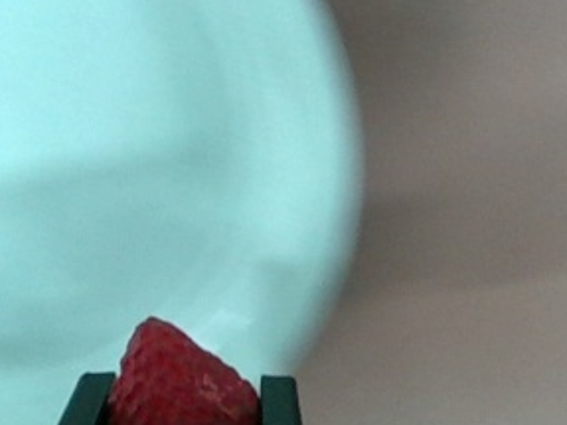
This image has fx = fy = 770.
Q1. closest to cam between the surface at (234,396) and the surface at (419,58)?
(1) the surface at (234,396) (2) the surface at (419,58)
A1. 1

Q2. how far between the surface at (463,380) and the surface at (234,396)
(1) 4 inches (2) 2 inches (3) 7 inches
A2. 1

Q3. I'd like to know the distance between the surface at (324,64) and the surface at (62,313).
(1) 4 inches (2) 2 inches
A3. 1

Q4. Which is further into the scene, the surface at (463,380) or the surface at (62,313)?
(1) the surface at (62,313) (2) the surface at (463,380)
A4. 2

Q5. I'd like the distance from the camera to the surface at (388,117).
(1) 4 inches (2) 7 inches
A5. 2

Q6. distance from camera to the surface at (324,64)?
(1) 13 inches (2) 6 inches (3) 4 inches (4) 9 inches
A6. 2

